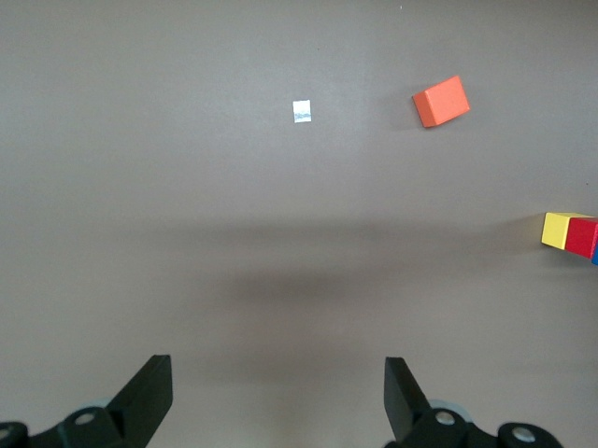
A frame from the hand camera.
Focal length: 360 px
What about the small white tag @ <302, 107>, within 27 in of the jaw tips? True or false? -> true
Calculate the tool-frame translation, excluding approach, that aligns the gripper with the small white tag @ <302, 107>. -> 0.4 in right / 8.0 in up
